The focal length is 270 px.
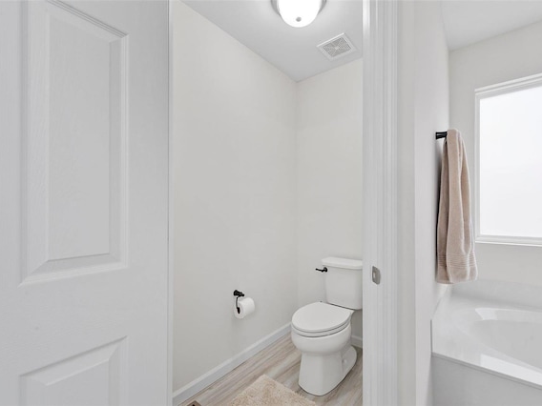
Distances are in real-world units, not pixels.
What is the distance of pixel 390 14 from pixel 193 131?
4.14 feet

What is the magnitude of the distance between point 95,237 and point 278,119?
2064 mm

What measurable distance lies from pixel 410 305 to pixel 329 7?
180 centimetres

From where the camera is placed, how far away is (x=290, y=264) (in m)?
2.58

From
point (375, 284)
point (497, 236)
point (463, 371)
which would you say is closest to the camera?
point (375, 284)

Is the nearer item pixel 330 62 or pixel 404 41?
pixel 404 41

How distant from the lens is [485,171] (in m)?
2.06

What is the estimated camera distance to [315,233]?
2.52m

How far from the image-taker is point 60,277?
0.60 metres

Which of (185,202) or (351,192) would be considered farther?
(351,192)

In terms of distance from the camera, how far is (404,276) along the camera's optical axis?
1.01 meters

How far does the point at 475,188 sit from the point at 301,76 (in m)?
1.82

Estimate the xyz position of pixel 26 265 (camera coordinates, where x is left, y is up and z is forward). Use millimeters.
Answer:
(478, -123, 550)

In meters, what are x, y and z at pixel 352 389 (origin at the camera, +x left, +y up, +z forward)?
(-0.53, -1.20, 1.70)

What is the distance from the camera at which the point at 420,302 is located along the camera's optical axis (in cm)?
111

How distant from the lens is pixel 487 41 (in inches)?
77.5

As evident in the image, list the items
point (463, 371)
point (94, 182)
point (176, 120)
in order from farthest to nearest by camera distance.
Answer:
point (176, 120) → point (463, 371) → point (94, 182)

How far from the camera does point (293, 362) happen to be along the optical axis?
202 cm

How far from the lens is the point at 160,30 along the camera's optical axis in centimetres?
78

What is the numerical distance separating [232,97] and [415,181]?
1.53 m

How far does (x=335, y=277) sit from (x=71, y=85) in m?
2.04

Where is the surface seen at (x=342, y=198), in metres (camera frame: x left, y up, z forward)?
(-0.63, 0.04, 2.34)
